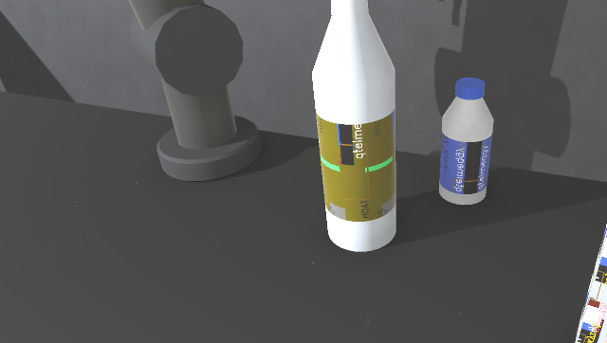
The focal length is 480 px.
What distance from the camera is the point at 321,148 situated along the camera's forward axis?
0.467 m

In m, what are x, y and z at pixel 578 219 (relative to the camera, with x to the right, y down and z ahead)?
(0.300, 0.052, 0.509)

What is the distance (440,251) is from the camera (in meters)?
0.493

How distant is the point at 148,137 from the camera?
0.788 metres

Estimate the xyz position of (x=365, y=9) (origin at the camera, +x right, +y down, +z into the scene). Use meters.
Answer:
(0.052, -0.137, 0.401)

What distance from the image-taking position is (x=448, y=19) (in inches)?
31.34

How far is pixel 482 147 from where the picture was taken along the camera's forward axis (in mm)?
514

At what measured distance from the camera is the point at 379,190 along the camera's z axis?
0.470 metres

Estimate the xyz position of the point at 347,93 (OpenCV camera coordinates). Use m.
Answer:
(0.038, -0.067, 0.412)

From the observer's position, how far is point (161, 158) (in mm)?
667

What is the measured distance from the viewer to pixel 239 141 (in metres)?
0.670

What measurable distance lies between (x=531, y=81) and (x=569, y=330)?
0.509 m

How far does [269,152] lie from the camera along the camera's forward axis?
708 mm
